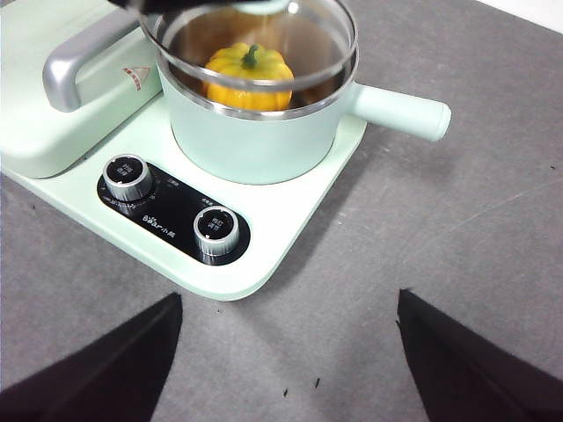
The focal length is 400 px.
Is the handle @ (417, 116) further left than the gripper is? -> No.
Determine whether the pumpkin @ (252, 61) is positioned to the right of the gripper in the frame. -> No.
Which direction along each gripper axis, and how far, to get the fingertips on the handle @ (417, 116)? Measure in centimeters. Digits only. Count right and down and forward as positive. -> 10.2, -2.7, 21.7
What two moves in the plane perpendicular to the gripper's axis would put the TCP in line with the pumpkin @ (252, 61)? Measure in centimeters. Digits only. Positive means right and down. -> -3.1, -6.7
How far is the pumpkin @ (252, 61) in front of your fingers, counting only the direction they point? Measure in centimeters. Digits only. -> 26.3
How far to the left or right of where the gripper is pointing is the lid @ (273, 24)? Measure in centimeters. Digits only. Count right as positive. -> -1.4
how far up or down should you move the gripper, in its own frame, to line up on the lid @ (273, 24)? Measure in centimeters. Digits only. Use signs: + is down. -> -9.8
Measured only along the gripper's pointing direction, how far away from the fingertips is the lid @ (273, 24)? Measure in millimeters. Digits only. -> 288
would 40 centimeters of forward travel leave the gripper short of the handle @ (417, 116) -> No.
